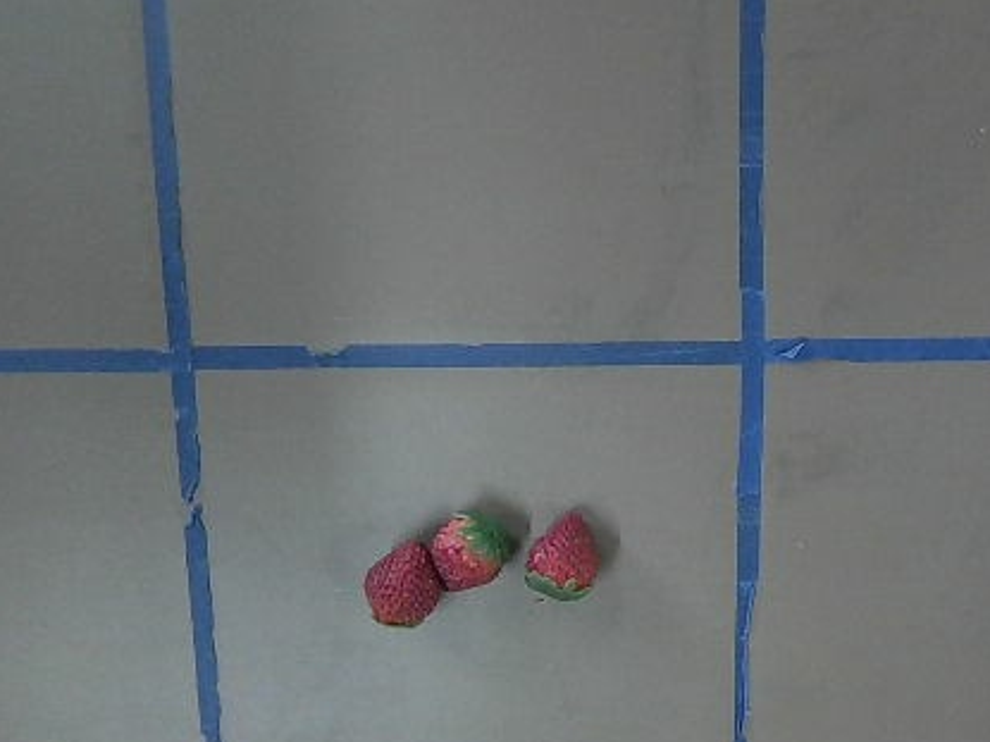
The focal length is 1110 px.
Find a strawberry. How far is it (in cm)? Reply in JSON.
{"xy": [561, 561], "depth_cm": 46.0}
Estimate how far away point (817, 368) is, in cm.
47.3
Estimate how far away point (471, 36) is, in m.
0.448
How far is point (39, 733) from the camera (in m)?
0.502
